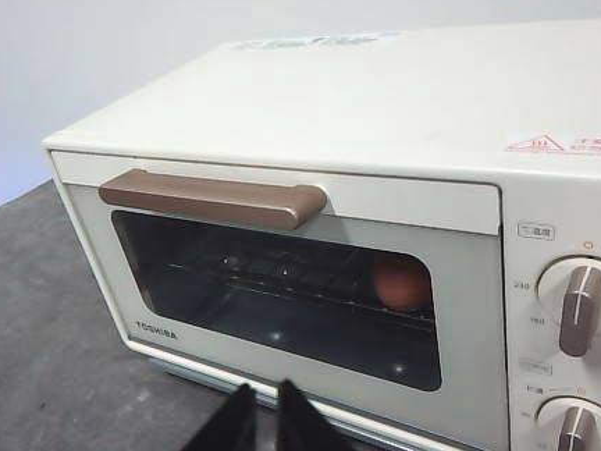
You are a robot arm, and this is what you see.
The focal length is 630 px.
The spot at <315, 20> farther than the spot at <107, 238> by (m)? Digits only.
Answer: 0.317
Measure how far the spot at <386, 48> and the spot at <415, 383> are from each other. Report lengths in m. Digits only.
Answer: 0.227
Is the spot at <49, 362> farther from the camera than the spot at <551, 384>?
Answer: Yes.
How far does the spot at <386, 48> lie from the point of view of this shot (m)? Digits only.
Answer: 0.436
Which is farther from the spot the photo was taken from, the spot at <415, 383> or the spot at <263, 294>?
Answer: spot at <263, 294>
